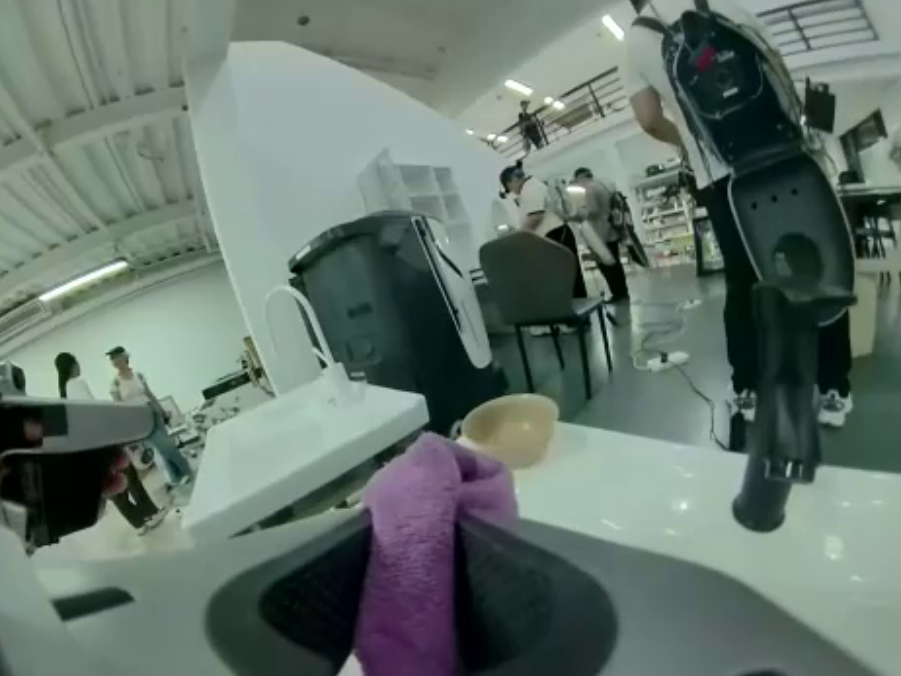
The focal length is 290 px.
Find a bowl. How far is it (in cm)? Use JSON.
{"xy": [511, 423], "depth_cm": 35.4}
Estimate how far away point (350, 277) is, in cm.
103.2
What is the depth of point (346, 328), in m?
1.115
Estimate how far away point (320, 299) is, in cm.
114.3
